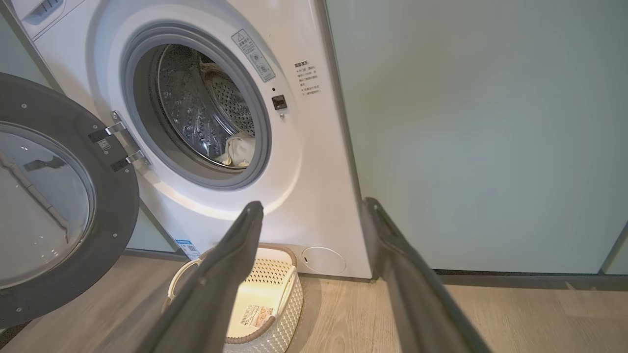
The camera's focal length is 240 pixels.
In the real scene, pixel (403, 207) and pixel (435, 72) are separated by 23.1 cm, point to point.
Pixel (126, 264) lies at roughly 97.6 cm from the camera.
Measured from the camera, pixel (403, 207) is 43.5 cm away.
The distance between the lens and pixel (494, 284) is 52.5 cm.
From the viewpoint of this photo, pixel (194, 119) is 73.5 cm away.
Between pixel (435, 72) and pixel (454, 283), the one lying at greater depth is pixel (454, 283).
